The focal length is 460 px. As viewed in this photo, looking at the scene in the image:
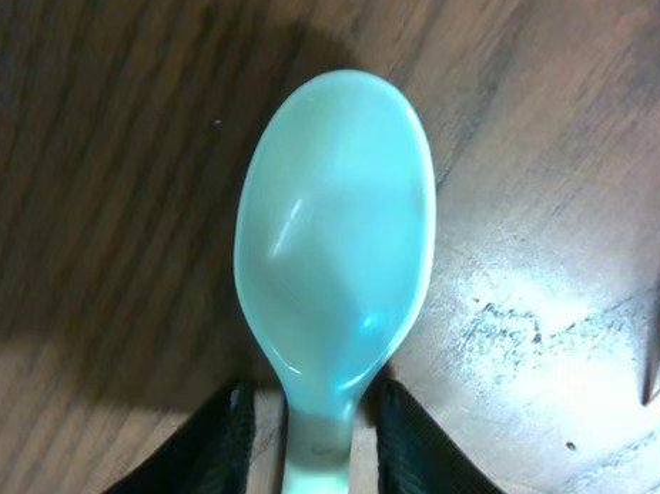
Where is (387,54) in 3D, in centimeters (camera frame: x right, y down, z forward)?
(0.9, -3.1, 7.5)

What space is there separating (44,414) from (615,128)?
0.124 meters

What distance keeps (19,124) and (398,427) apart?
0.082 metres

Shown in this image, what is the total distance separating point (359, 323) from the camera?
0.262ft

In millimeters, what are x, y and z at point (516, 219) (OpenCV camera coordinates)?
(33, -5, 84)

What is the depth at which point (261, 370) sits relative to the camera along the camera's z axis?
94mm

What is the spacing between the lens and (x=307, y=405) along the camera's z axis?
8.6cm

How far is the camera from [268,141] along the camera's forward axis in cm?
7.3

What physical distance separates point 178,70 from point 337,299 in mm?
46

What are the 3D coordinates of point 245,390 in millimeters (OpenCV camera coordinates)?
(-16, 28, 89)

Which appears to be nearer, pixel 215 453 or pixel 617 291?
pixel 215 453

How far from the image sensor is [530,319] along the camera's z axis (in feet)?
0.299

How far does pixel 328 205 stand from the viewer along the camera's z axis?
0.243 feet

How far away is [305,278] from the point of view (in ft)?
0.254

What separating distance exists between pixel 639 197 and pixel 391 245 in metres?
0.046

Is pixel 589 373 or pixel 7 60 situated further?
pixel 589 373

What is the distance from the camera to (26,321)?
0.291ft

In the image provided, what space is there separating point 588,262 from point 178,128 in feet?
0.255

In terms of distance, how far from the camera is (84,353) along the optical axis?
0.091 meters
